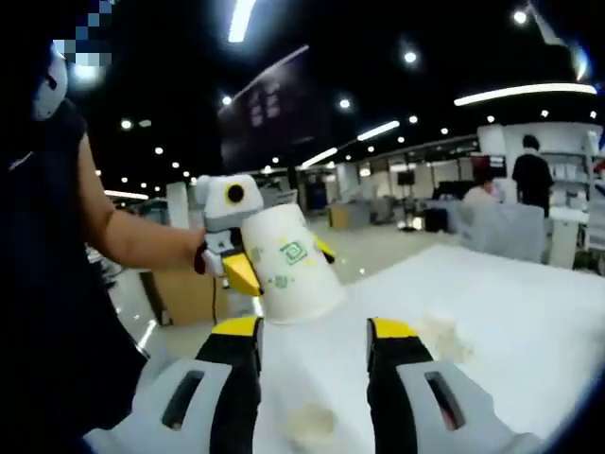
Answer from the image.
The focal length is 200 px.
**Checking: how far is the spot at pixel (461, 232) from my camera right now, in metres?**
2.001 m

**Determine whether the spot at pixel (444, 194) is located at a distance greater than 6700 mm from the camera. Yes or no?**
no

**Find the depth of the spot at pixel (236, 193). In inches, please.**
8.9 in

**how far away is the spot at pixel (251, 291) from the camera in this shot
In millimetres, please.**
131 mm

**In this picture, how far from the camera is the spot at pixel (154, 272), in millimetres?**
1558 mm

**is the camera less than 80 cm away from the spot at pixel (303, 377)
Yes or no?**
yes

